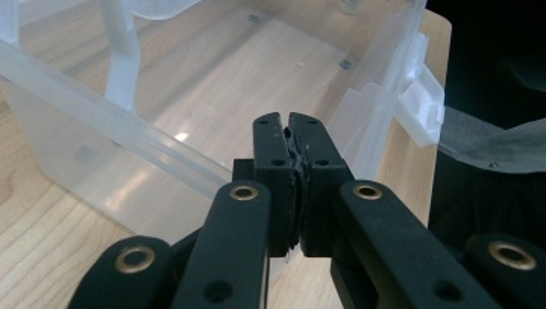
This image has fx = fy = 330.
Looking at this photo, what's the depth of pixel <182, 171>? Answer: 0.115 meters
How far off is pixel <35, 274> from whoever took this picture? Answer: 0.164 meters
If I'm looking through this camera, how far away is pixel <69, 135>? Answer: 0.152 meters
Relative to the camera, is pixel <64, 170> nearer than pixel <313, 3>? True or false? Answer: True
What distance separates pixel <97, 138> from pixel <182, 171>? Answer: 0.057 meters
